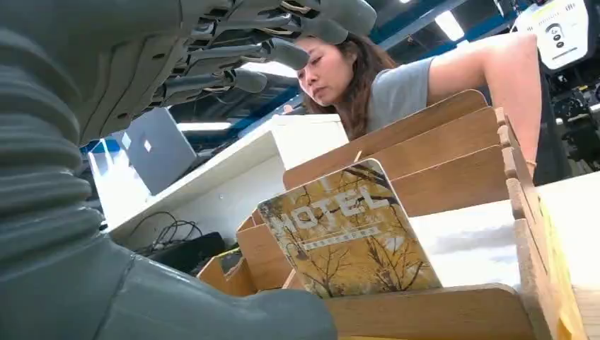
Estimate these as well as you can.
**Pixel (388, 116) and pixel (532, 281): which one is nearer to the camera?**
Should be pixel (532, 281).

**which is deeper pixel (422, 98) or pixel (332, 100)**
Pixel (332, 100).

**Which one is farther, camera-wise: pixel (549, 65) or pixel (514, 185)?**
Pixel (549, 65), it's more distant.

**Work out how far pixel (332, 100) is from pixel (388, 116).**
Close to 148 millimetres.

